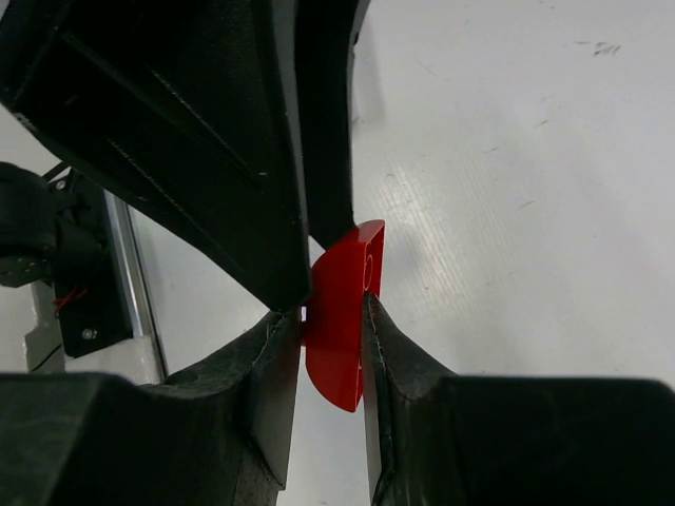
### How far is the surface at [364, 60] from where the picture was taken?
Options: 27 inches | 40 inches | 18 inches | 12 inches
18 inches

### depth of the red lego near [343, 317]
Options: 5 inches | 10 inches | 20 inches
5 inches

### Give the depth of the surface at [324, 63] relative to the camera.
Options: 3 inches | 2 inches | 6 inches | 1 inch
6 inches

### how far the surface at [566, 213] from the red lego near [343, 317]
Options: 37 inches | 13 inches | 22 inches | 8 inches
13 inches

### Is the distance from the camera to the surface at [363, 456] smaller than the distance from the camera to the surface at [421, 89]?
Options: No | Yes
Yes

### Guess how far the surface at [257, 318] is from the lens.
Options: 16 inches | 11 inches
16 inches

